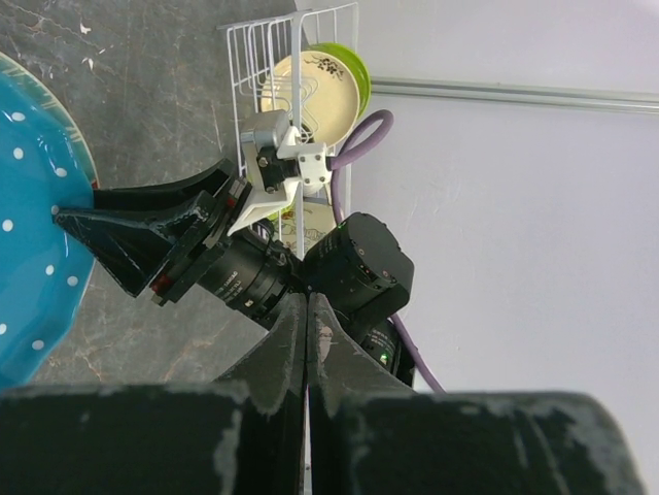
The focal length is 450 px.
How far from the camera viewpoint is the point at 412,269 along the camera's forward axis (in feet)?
1.048

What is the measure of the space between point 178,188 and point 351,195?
2.166 feet

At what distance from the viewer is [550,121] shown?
91.7 centimetres

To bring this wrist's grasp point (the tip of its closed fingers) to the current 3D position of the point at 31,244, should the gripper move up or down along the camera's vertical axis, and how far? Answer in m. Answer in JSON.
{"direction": "up", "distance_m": 0.021}

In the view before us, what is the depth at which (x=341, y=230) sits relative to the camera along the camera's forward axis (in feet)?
0.981

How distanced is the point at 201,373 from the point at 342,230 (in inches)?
16.82

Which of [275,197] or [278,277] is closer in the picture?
[275,197]

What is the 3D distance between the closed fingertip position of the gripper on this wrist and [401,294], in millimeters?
167

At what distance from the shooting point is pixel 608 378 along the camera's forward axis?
0.793 m

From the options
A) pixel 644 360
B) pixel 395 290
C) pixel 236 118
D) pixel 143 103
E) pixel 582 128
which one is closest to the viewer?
pixel 395 290

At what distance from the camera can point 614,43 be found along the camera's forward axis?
0.809 meters

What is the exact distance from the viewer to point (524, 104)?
36.81 inches

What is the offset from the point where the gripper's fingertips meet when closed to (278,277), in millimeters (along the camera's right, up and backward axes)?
(-30, -3, -174)

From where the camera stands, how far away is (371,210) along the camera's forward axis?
0.940 m

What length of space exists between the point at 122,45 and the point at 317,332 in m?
0.383

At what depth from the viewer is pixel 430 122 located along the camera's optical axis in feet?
3.154

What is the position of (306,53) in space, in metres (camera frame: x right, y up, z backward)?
(-0.035, 0.285, -0.651)

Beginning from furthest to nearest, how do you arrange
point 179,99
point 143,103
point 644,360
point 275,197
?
point 644,360 > point 179,99 > point 143,103 > point 275,197

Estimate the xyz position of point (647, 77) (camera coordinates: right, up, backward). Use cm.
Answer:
(59.9, 32.0, -85.8)

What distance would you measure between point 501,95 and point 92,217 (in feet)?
2.869

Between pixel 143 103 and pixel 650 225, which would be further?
pixel 650 225

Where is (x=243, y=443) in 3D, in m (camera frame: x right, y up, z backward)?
(-0.007, -0.016, -0.035)

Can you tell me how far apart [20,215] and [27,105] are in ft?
0.228

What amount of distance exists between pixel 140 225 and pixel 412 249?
2.237 feet

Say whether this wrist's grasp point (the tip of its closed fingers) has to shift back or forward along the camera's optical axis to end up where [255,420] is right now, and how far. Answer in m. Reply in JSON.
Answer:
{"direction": "back", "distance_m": 0.110}

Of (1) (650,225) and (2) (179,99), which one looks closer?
(2) (179,99)

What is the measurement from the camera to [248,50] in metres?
0.612
